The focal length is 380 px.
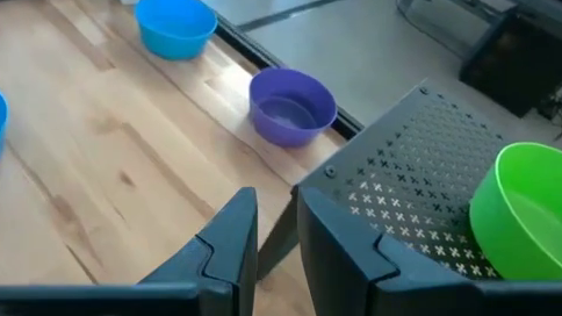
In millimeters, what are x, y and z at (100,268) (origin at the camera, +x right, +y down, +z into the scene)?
(-161, 99, 327)

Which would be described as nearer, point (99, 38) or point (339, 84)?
point (99, 38)

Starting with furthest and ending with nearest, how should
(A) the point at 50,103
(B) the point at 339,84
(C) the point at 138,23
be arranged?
(B) the point at 339,84
(C) the point at 138,23
(A) the point at 50,103

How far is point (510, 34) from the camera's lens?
229.6cm

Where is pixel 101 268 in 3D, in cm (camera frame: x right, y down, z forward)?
(-16.0, 9.9, 32.7)

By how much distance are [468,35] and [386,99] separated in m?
1.346

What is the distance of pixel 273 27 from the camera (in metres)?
2.349

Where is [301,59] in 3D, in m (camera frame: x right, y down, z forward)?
(0.114, -0.573, 2.204)

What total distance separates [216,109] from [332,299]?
43.9 centimetres

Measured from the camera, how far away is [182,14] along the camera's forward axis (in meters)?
0.572

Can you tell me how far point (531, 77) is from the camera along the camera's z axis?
92.47 inches

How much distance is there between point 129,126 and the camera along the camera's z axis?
1.432 ft

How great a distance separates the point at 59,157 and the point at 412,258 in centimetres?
40.6

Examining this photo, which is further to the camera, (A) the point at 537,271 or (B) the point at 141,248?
(B) the point at 141,248

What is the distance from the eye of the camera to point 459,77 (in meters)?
2.586

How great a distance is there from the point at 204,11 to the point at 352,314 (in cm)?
56.7

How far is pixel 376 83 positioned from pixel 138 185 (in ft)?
6.731

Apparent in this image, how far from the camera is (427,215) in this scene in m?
0.277

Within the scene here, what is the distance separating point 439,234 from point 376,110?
1893 mm

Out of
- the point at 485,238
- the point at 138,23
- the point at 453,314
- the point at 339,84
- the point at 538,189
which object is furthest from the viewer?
the point at 339,84

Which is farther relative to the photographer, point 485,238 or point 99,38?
point 99,38

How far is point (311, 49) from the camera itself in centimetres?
229.9

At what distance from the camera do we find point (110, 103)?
450mm
